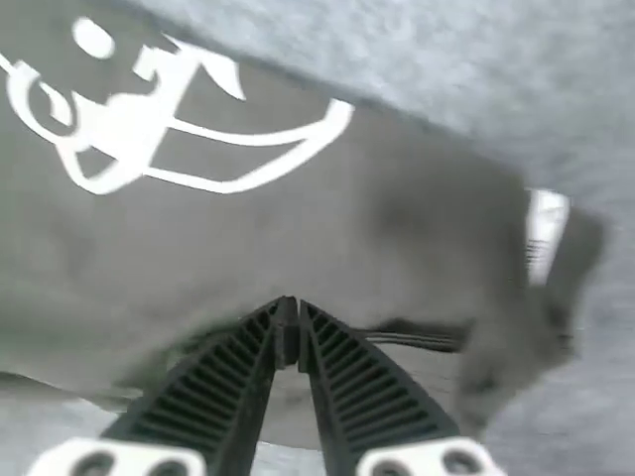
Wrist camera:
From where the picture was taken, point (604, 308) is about 8 inches away.
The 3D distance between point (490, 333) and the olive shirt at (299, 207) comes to 4 inches.
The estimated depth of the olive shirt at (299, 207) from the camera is 7 inches.
